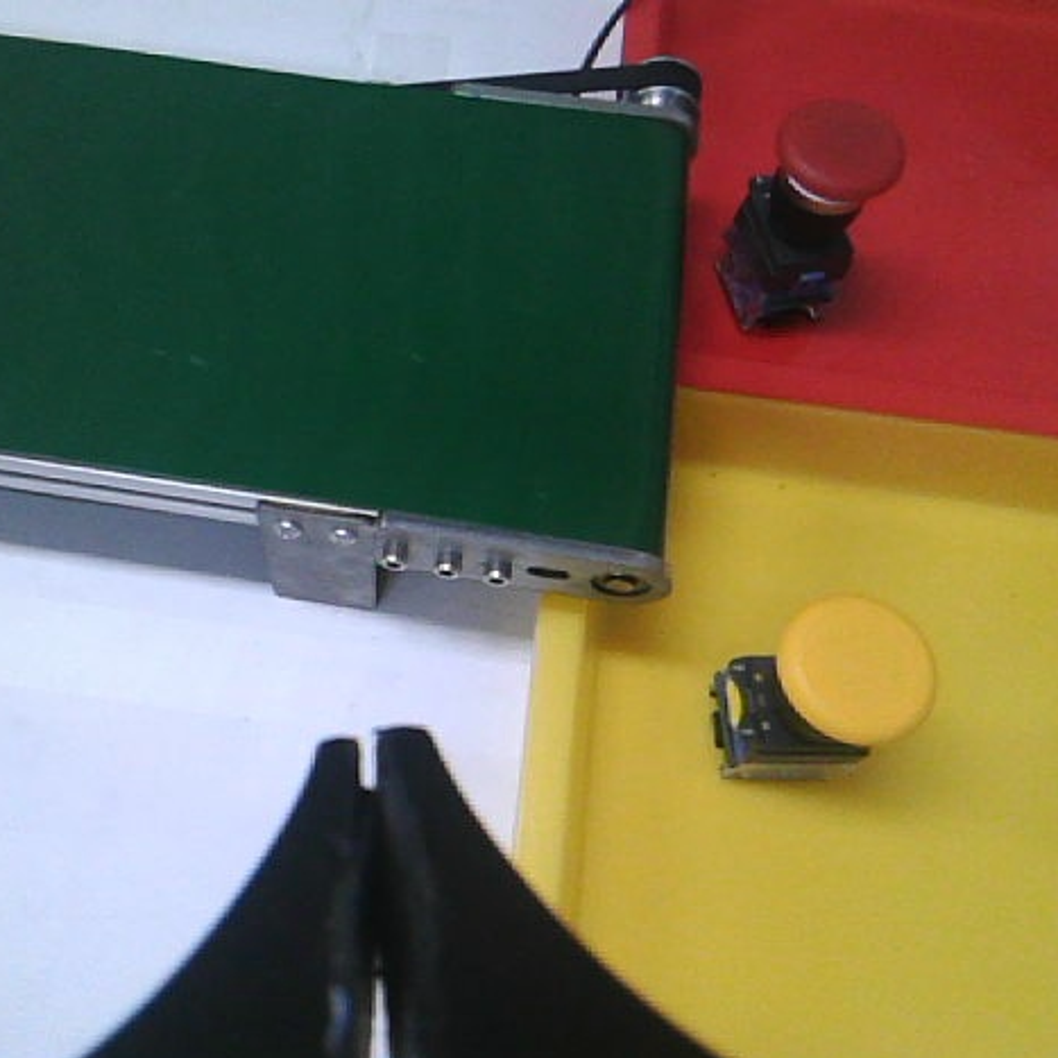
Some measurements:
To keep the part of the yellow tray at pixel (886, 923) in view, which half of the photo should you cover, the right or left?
Left.
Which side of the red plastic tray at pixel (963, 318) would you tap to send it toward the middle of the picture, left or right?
Right.
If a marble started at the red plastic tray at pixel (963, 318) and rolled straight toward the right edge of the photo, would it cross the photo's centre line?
No.
